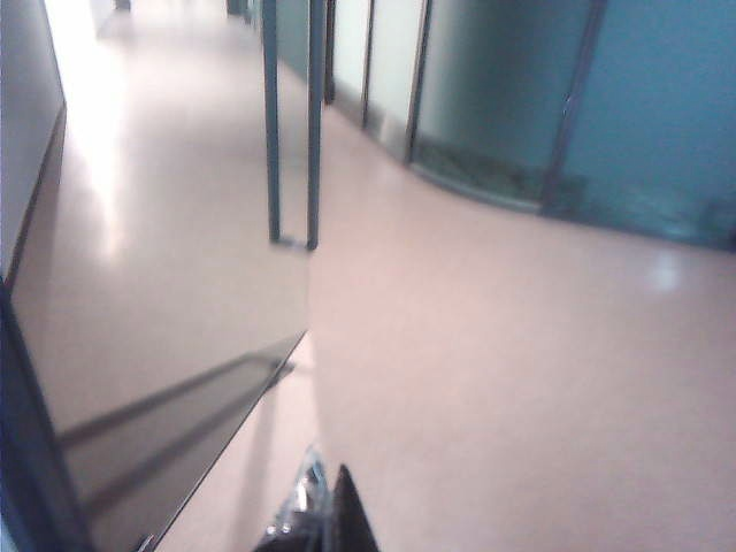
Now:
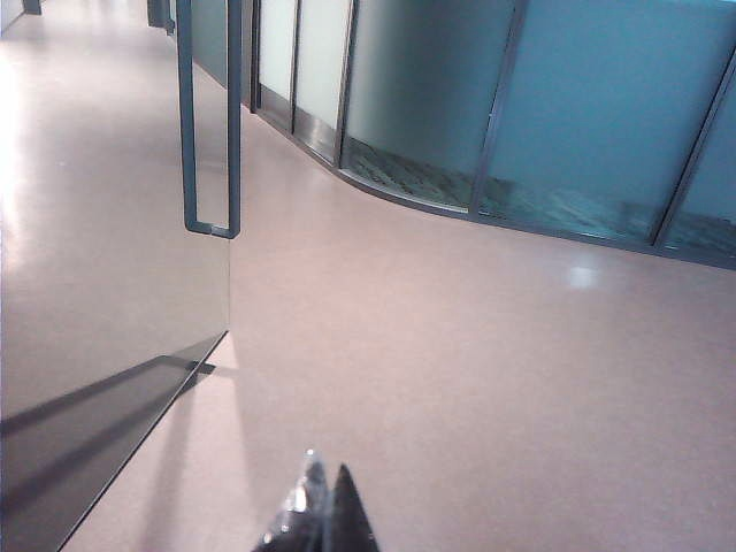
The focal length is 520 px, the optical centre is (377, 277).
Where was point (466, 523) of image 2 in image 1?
[528, 530]
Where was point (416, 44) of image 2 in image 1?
[490, 39]
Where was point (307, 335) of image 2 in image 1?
[378, 336]
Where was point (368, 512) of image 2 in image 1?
[434, 512]
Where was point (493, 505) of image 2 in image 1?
[555, 514]
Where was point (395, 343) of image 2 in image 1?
[462, 346]
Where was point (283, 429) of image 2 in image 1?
[356, 428]
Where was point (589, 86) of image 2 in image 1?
[674, 78]
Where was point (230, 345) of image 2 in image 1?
[309, 344]
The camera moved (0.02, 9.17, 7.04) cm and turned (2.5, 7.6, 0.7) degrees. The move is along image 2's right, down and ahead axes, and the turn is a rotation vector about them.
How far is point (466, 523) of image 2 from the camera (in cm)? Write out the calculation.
In image 1: (528, 530)
Lens distortion: small
Without the rotation = (528, 530) rotated by (-2.5, -7.6, -0.7) degrees = (461, 549)
Parallax in y = 549 - 523 = 26 px
Pixels from centre = 549 - 277 = 272 px
Depth = (focal length × move down - pixels from centre × move ahead) / parallax = (520 × 9.17 - 272 × 7.04) / 26 = (4768.4 - 1914.88) / 26 = 2853.52 / 26 = 109.8 cm
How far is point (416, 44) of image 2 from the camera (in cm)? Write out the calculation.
In image 1: (490, 39)
Lens distortion: small
Without the rotation = (490, 39) rotated by (-2.5, -7.6, -0.7) degrees = (415, 69)
Parallax in y = 69 - 44 = 25 px
Pixels from centre = 69 - 277 = -208 px
Depth = (focal length × move down - pixels from centre × move ahead) / parallax = (520 × 9.17 - (-208) × 7.04) / 25 = (4768.4 - (-1464.32)) / 25 = 6232.72 / 25 = 249.3 cm
